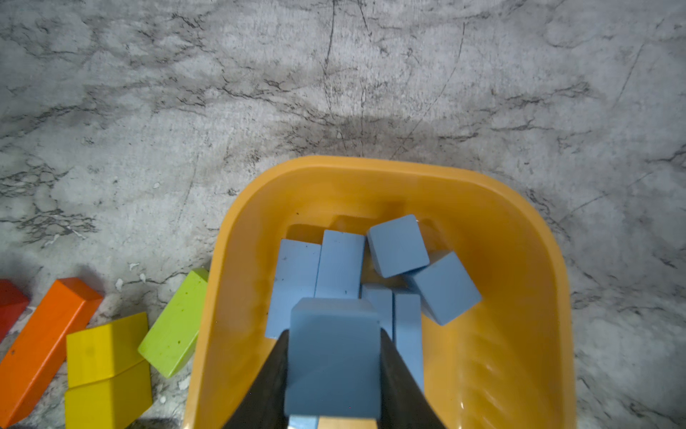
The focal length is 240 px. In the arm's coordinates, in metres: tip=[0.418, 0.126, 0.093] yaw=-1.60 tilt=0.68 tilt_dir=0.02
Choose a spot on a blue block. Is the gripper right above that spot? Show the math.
Blue block: pixel (334, 341)
Where the gripper would land: (335, 344)
Gap right in the picture: about 0.000 m
Gap up in the picture: about 0.005 m
Picture right, in the arm's axes = (cos(yaw), sin(yaw)) = (cos(-1.60), sin(-1.60)) = (-0.029, -1.000)
Picture up, in the arm's axes = (-sin(yaw), cos(yaw)) = (1.000, -0.029)
Move = gap right * picture right + gap up * picture up = 0.000 * (-0.029, -1.000) + 0.005 * (1.000, -0.029) = (0.005, 0.000) m
Goal = tip + move = (0.418, 0.126) + (0.005, 0.000) = (0.423, 0.126) m
Distance to move = sqrt(0.005^2 + 0.000^2) = 0.005 m
Lined up (within 0.02 m)? 0.005 < 0.02, so yes
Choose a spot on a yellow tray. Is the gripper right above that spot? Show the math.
Yellow tray: pixel (498, 370)
Where the gripper would land: (335, 344)
Gap right in the picture: about 0.093 m
Gap up in the picture: about -0.026 m
Picture right, in the arm's axes = (cos(yaw), sin(yaw)) = (cos(-1.60), sin(-1.60)) = (-0.029, -1.000)
Picture up, in the arm's axes = (-sin(yaw), cos(yaw)) = (1.000, -0.029)
Move = gap right * picture right + gap up * picture up = 0.093 * (-0.029, -1.000) + (-0.026) * (1.000, -0.029) = (-0.029, -0.092) m
Goal = tip + move = (0.418, 0.126) + (-0.029, -0.092) = (0.389, 0.034) m
Distance to move = sqrt((-0.029)^2 + (-0.092)^2) = 0.096 m
Lined up (within 0.02 m)? 0.096 >= 0.02, so no
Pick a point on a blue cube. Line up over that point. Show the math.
Blue cube: pixel (341, 256)
Where the gripper would land: (335, 344)
Gap right in the picture: about 0.002 m
Gap up in the picture: about 0.033 m
Picture right, in the arm's axes = (cos(yaw), sin(yaw)) = (cos(-1.60), sin(-1.60)) = (-0.029, -1.000)
Picture up, in the arm's axes = (-sin(yaw), cos(yaw)) = (1.000, -0.029)
Move = gap right * picture right + gap up * picture up = 0.002 * (-0.029, -1.000) + 0.033 * (1.000, -0.029) = (0.033, -0.003) m
Goal = tip + move = (0.418, 0.126) + (0.033, -0.003) = (0.451, 0.123) m
Distance to move = sqrt(0.033^2 + (-0.003)^2) = 0.033 m
Lined up to begin with (within 0.02 m)? 0.033 >= 0.02, so no
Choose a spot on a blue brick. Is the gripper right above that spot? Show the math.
Blue brick: pixel (298, 255)
Where the gripper would land: (335, 344)
Gap right in the picture: about -0.028 m
Gap up in the picture: about 0.034 m
Picture right, in the arm's axes = (cos(yaw), sin(yaw)) = (cos(-1.60), sin(-1.60)) = (-0.029, -1.000)
Picture up, in the arm's axes = (-sin(yaw), cos(yaw)) = (1.000, -0.029)
Move = gap right * picture right + gap up * picture up = -0.028 * (-0.029, -1.000) + 0.034 * (1.000, -0.029) = (0.035, 0.027) m
Goal = tip + move = (0.418, 0.126) + (0.035, 0.027) = (0.453, 0.153) m
Distance to move = sqrt(0.035^2 + 0.027^2) = 0.044 m
Lined up (within 0.02 m)? 0.044 >= 0.02, so no
